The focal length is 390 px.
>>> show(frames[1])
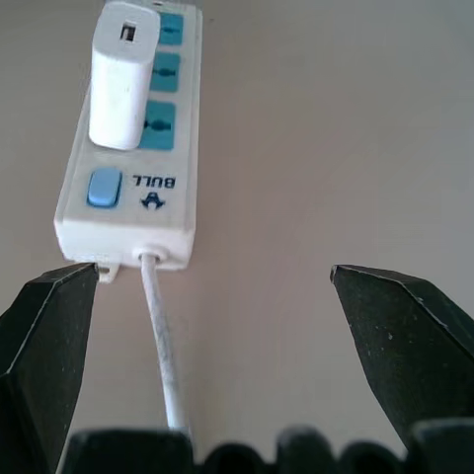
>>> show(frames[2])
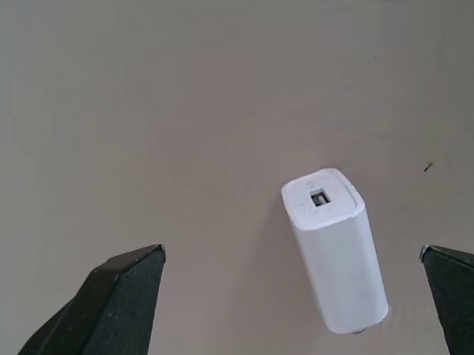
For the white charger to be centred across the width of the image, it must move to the left.
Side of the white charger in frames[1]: left.
